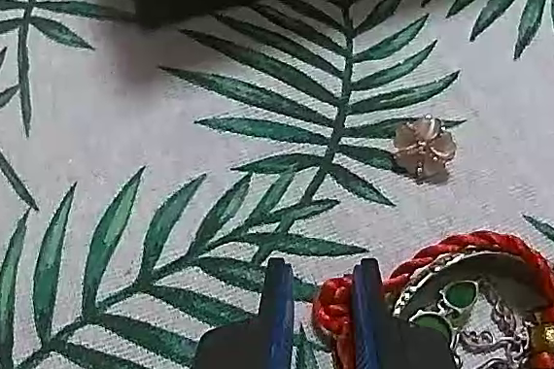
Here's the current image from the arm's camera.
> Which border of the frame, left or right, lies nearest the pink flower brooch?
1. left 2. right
2. right
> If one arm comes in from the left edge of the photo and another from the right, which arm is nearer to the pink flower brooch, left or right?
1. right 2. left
1. right
